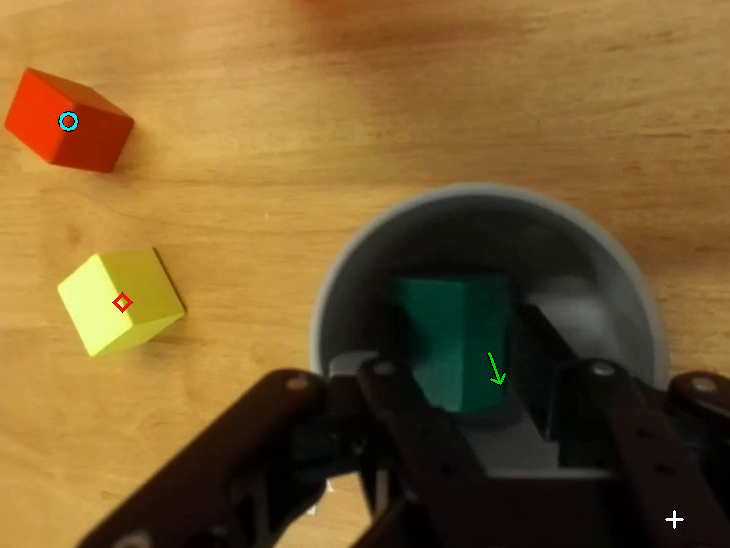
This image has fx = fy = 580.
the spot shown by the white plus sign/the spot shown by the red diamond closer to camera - the spot shown by the white plus sign
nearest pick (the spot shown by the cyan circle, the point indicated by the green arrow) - the point indicated by the green arrow
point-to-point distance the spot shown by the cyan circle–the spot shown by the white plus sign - 9 inches
